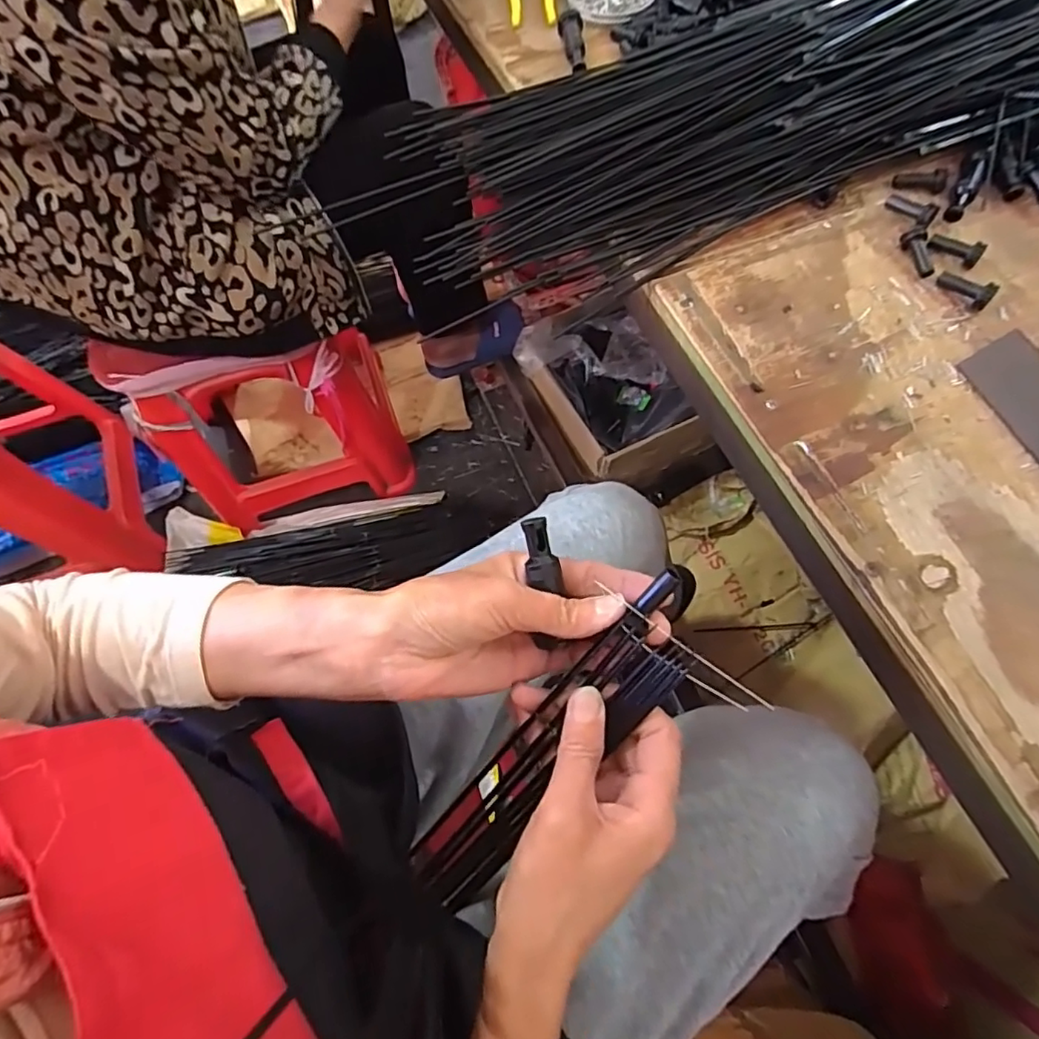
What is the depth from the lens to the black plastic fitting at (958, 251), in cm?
45.9
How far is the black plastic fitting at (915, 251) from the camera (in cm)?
45.6
